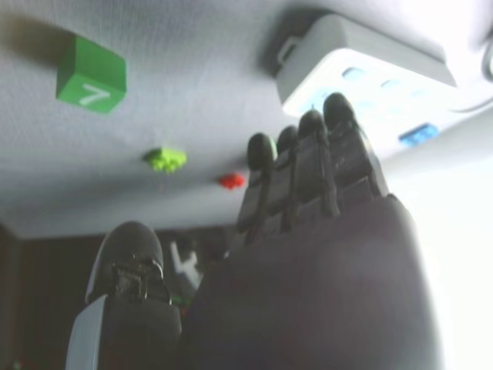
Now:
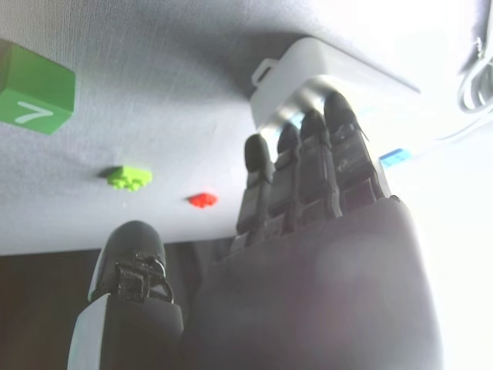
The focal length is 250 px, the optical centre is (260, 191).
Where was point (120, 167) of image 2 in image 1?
[159, 148]
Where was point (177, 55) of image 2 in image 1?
[211, 38]
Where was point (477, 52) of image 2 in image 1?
out of view
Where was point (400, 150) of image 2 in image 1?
[427, 125]
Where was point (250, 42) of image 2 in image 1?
[276, 21]
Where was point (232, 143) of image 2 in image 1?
[258, 123]
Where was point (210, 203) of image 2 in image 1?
[238, 184]
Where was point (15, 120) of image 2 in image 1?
[79, 101]
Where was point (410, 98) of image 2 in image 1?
[434, 68]
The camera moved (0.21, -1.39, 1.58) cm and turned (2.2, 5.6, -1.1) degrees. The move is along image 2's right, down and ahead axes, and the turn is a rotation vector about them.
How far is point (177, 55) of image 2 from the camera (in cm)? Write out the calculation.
Same point in image 1: (211, 38)
Lens distortion: small
Without the rotation = (211, 38) rotated by (-2.2, -5.6, 1.1) degrees = (189, 46)
Disparity in x = 189 − 177 = 12 px
Pixels from centre = 189 − 260 = -71 px
Depth = (focal length × move right − pixels from centre × move ahead) ÷ disparity = (250 × 0.21 − (-71) × 1.58) ÷ 12 = (52.5 − (-112.18)) ÷ 12 = 164.68 ÷ 12 = 13.7 cm
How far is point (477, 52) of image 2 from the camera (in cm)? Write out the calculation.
Same point in image 1: out of view, so can't triangulate
Depth by eye ≈ 18.4 cm
